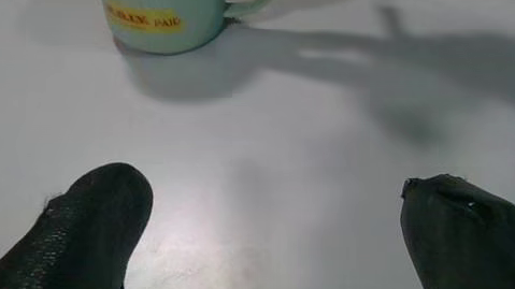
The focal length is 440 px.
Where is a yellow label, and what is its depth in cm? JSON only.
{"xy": [154, 20], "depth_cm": 25.0}
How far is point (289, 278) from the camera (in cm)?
19.7
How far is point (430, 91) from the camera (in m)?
0.257
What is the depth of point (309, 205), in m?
0.217
